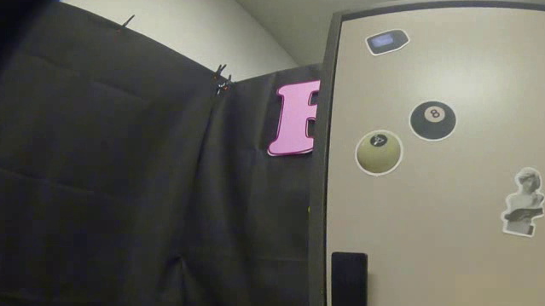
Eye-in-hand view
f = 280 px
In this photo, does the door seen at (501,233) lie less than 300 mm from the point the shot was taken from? yep
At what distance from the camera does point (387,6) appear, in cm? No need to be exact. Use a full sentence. Point (387,6) lies at roughly 32 cm from the camera.
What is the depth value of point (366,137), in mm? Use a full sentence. Point (366,137) sits 256 mm from the camera.
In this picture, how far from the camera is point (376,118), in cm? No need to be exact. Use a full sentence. Point (376,118) appears at a camera distance of 26 cm.
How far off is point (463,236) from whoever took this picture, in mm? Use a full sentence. The z-distance from the camera to point (463,236) is 166 mm.
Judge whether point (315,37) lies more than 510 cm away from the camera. nope
